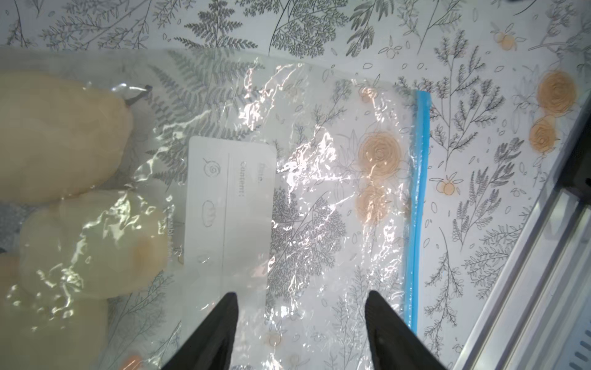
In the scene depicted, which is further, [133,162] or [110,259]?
[133,162]

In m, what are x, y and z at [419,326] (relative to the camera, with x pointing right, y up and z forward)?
(0.110, -0.122, 0.190)

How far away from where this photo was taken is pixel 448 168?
0.190m

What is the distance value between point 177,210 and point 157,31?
0.140 m

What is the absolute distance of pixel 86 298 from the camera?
0.411 ft

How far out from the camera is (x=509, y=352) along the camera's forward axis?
0.197m

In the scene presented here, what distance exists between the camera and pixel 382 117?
0.608ft

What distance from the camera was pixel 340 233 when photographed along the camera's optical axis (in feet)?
0.603

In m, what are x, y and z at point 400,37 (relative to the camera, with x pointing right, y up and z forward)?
(0.090, 0.122, 0.185)

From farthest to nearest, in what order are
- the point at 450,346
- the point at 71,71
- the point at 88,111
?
the point at 450,346 → the point at 71,71 → the point at 88,111

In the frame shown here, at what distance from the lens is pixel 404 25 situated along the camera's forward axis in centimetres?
18.6

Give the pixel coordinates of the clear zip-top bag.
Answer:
(319,179)

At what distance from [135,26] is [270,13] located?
111mm

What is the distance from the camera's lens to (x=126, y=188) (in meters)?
0.172

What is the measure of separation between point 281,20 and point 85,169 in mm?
177

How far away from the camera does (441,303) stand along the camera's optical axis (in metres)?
0.191

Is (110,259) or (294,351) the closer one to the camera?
(110,259)

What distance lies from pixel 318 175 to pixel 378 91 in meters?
0.088
